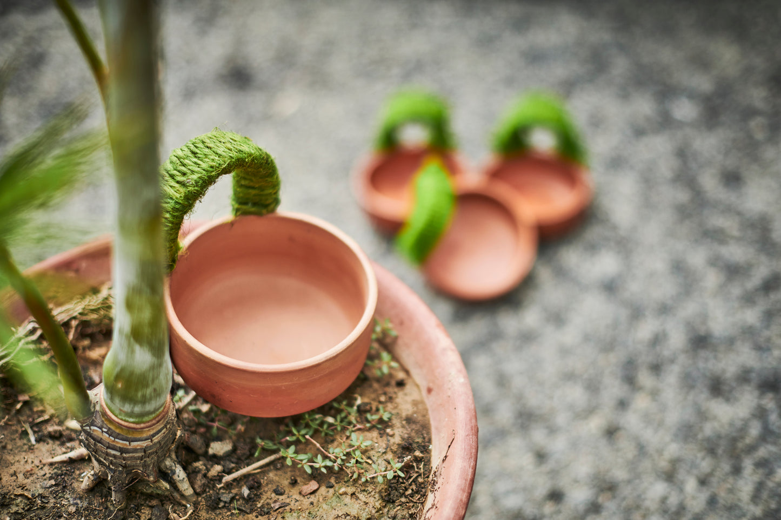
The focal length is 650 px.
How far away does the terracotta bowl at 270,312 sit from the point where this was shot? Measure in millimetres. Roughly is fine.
385 mm from the camera.
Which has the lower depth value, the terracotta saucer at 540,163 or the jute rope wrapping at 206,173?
The jute rope wrapping is the nearer one.
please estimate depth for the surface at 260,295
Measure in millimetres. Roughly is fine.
That's 387 mm.
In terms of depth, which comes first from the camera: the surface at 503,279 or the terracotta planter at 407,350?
the terracotta planter at 407,350
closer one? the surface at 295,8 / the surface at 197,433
Closer: the surface at 197,433
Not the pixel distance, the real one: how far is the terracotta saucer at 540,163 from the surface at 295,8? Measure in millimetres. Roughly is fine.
Just about 426 mm.
